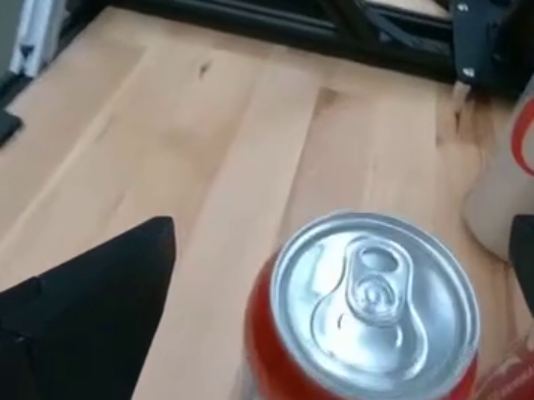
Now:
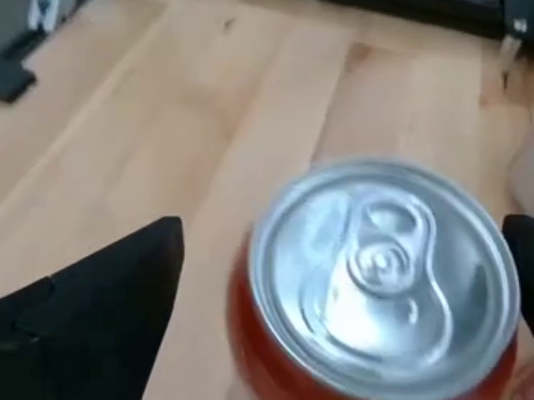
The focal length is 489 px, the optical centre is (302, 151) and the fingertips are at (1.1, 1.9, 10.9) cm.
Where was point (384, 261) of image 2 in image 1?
[374, 295]
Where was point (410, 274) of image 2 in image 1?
[395, 306]
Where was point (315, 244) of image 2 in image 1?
[320, 281]
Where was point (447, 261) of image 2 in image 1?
[423, 295]
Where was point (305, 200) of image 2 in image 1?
[309, 244]
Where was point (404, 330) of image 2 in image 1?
[392, 351]
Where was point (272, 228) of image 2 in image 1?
[285, 267]
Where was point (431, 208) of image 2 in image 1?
[408, 252]
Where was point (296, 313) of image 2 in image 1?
[308, 337]
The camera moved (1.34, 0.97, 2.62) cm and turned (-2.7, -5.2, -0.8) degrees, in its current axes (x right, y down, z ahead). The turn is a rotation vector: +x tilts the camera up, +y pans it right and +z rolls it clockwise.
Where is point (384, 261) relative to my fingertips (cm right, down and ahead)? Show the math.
Match in image 1: (374, 295)
Lens distortion: small
Without the rotation = (374, 295) rotated by (2.7, 5.2, 0.8) degrees = (417, 274)
Shift in x = 417 − 384 = 33 px
Pixels from centre = 417 − 302 = 115 px
Depth = (focal length × move right − pixels from centre × move ahead) / shift = (489 × 1.34 − 115 × 2.62) / 33 = (655.26 − 301.3) / 33 = 353.96 / 33 = 10.7 cm
Right of the camera = (x − centre x) × depth / focal length = (384 − 302) × 10.7 / 489 = 1.8 cm
Down from the camera = (y − centre y) × depth / focal length = (261 − 151) × 10.7 / 489 = 2.4 cm
From the fingertips = (right, down, depth) − fingertips = (1.8, 2.4, 10.7) − (1.1, 1.9, 10.9) = (0.7, 0.5, -0.2) cm
Between the fingers? yes
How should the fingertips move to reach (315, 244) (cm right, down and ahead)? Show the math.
Match in image 1: (320, 281)
Lens distortion: small
Without the rotation = (320, 281) rotated by (2.7, 5.2, 0.8) degrees = (363, 258)
Shift in x = 363 − 315 = 48 px
Pixels from centre = 363 − 302 = 61 px
Depth = (focal length × move right − pixels from centre × move ahead) / shift = (489 × 1.34 − 61 × 2.62) / 48 = (655.26 − 159.82) / 48 = 495.44 / 48 = 10.3 cm
Right of the camera = (x − centre x) × depth / focal length = (315 − 302) × 10.3 / 489 = 0.3 cm
Down from the camera = (y − centre y) × depth / focal length = (244 − 151) × 10.3 / 489 = 2.0 cm
From the fingertips = (right, down, depth) − fingertips = (0.3, 2.0, 10.3) − (1.1, 1.9, 10.9) = (-0.8, 0.1, -0.6) cm
Between the fingers? yes
